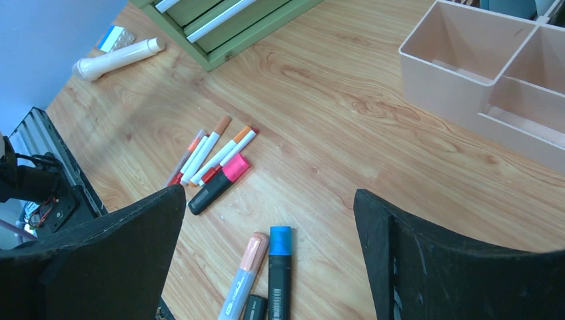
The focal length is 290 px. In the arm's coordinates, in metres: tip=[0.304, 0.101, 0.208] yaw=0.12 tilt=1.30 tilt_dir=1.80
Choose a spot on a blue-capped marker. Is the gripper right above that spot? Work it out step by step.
Blue-capped marker: at (281, 233)
Where the gripper would land: (341, 237)
Offset right in the picture ≈ -0.067 m
Offset up in the picture ≈ 0.007 m
Picture right, in the arm's axes = (cos(yaw), sin(yaw)) = (cos(0.12), sin(0.12)) = (0.993, 0.120)
Picture up, in the arm's axes = (-sin(yaw), cos(yaw)) = (-0.120, 0.993)
Move = offset right × picture right + offset up × picture up = -0.067 × (0.993, 0.120) + 0.007 × (-0.120, 0.993) = (-0.067, -0.001) m
Goal = tip + move = (0.304, 0.101) + (-0.067, -0.001) = (0.237, 0.100) m
Distance to move = √((-0.067)² + (-0.001)²) = 0.067 m
Lined up (within 0.02 m)? 0.067 ≥ 0.02, so no
